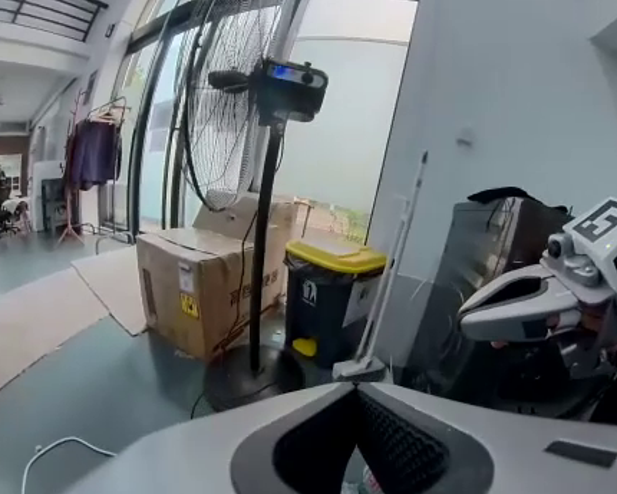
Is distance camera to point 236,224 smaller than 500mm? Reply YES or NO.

NO

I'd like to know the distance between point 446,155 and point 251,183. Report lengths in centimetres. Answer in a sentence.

Measured point to point, point 446,155 and point 251,183 are 132.2cm apart.

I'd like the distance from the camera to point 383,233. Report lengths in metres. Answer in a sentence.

Point 383,233 has a depth from the camera of 1.047m.

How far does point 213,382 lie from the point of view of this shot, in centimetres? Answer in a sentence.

The distance from the camera to point 213,382 is 73.5cm.

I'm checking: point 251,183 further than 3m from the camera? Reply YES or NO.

NO

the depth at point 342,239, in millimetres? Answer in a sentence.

In this image, the depth of point 342,239 is roughly 1097mm.

